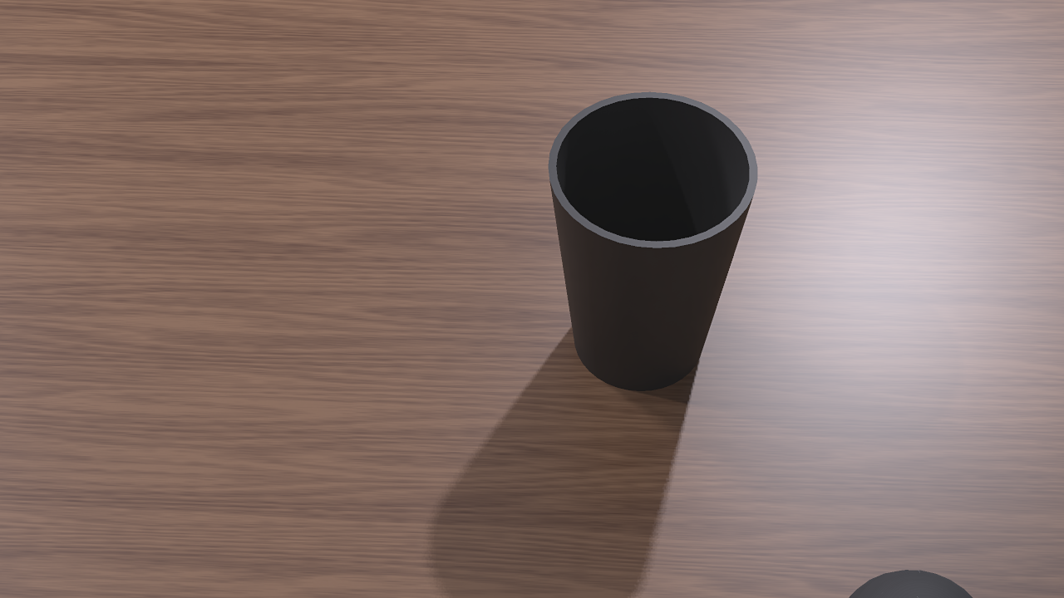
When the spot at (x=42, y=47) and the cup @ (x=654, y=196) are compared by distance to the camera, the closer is the cup @ (x=654, y=196).
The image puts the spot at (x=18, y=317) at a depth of 28.1 in.
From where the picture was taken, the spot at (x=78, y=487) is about 26.1 in away.
